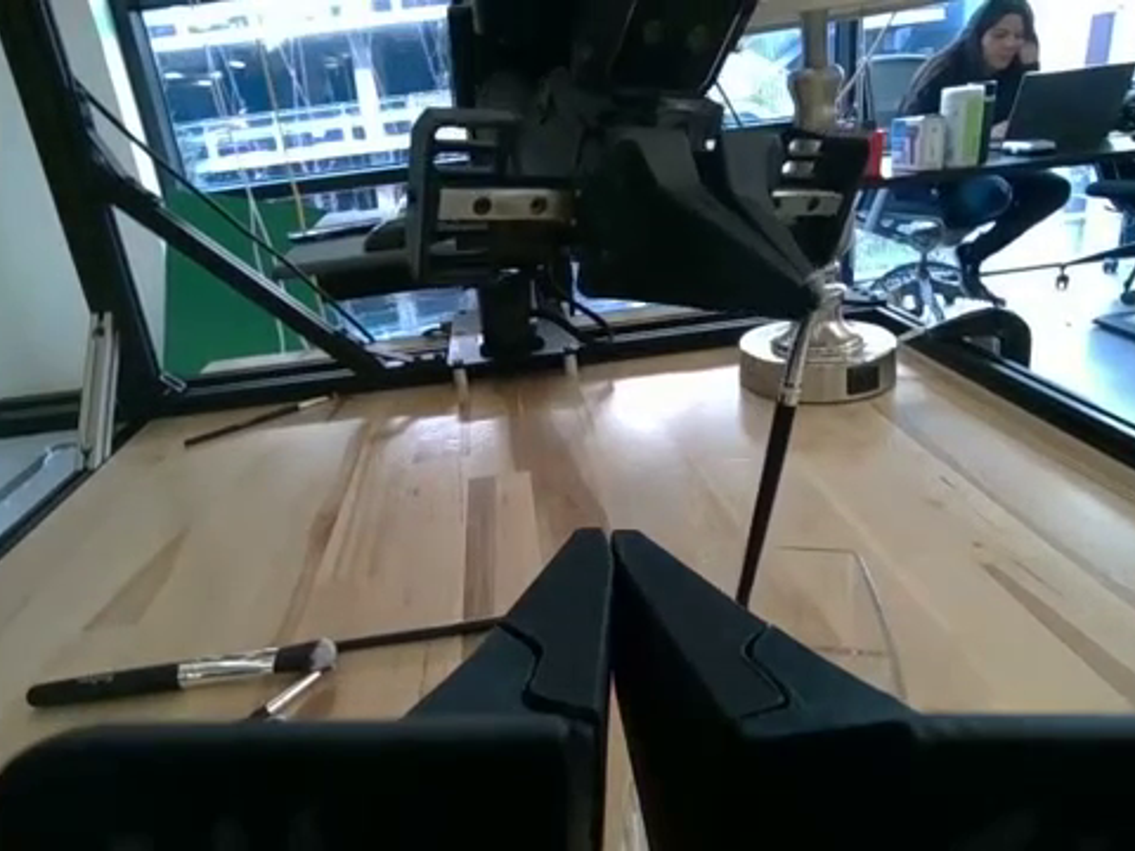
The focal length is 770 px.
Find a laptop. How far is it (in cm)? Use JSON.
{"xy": [1069, 102], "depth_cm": 252.6}
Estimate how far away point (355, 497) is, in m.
0.542
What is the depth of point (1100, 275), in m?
3.625
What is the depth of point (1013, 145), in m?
2.594
